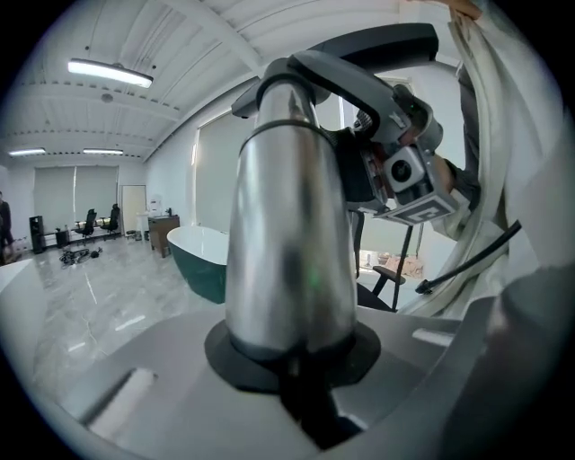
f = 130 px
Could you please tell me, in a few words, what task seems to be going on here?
Possibly handling a light-coloured curtain
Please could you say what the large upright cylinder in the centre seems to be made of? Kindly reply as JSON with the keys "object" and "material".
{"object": "upright cylinder", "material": "metal"}
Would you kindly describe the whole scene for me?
The fisheye view shows a bright indoor room with a shiny tiled floor, white walls and long ceiling lights. A metallic cylinder and a black-and-silver device with a camera-like part fill the foreground, with pale draped fabric on the right. A dark green bathtub, desks and office chairs can be seen further back.
Distance of the green tub at (202, 265) from the lens, in metres? No need to be exact. Leave out the unit.
1.1
